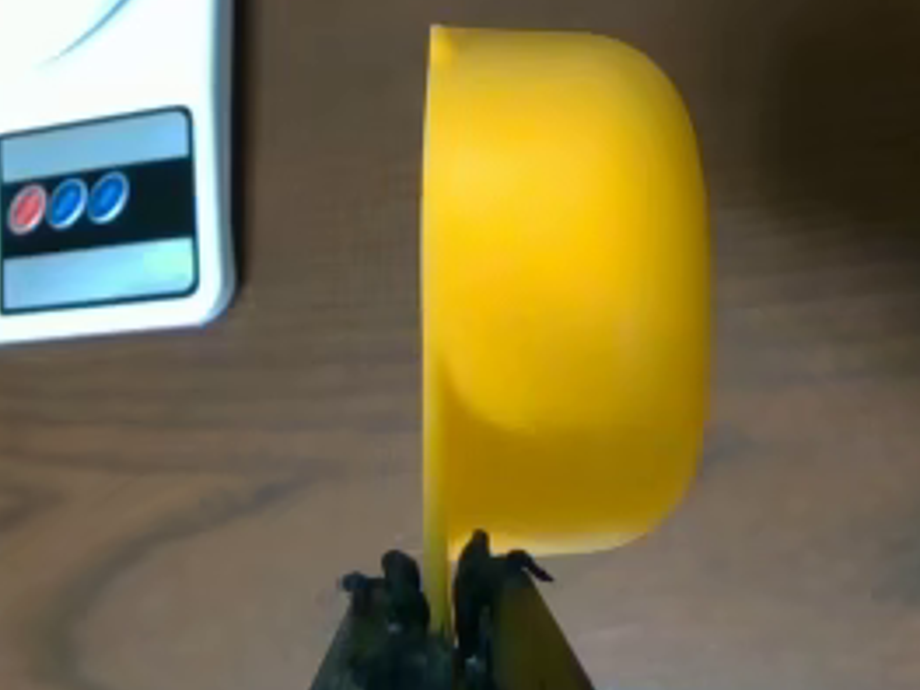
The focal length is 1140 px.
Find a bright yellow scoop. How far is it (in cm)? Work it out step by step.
Pixel: (568, 232)
Edges: (564, 36), (564, 551)
Size in the image = 551 - 36 = 515 px
Physical size ≈ 5.0 cm
Distance = focal length × physical size / size in the image = 1140 × 5.0 / 515 = 11.1 cm
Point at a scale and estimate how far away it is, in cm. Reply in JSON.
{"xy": [15, 120], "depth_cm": 34.4}
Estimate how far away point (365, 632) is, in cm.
8.1
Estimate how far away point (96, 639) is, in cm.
32.0
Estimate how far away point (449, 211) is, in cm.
10.1
